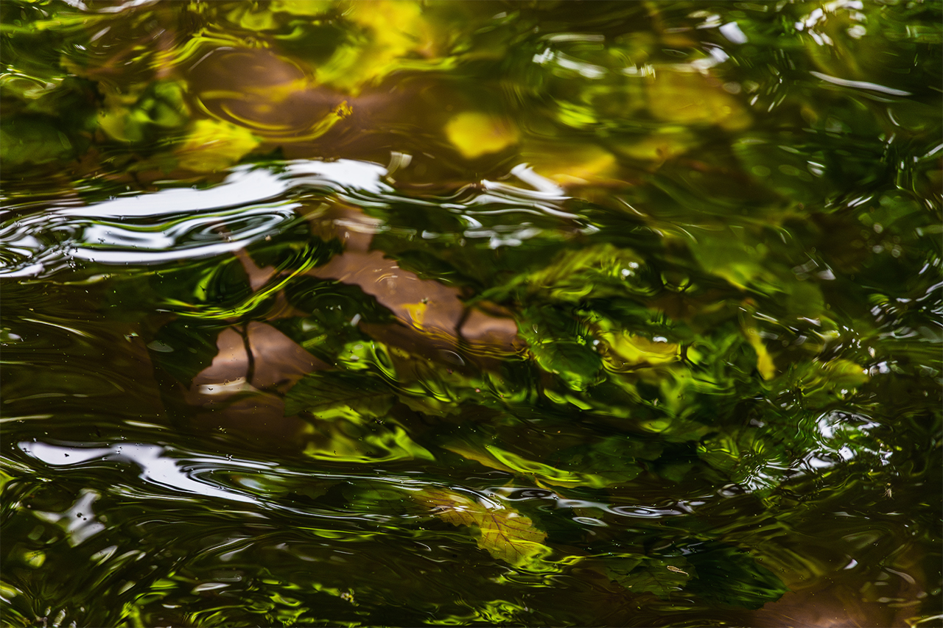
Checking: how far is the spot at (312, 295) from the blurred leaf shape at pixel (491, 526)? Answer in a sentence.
Measured point to point, the spot at (312, 295) and the blurred leaf shape at pixel (491, 526) are 6.2 in apart.
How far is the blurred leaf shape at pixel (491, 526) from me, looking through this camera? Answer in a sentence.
The picture puts the blurred leaf shape at pixel (491, 526) at a depth of 16.3 in.
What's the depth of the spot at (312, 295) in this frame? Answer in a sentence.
Relative to the camera, the spot at (312, 295) sits at a depth of 16.4 in.
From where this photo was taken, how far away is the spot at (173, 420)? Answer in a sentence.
From where the picture was taken, the spot at (173, 420) is about 16.5 in away.
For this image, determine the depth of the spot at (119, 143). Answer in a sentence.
Relative to the camera, the spot at (119, 143) sits at a depth of 16.4 in.
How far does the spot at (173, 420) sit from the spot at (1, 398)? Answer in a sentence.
The distance separating the spot at (1, 398) and the spot at (173, 420) is roughly 3.7 in.
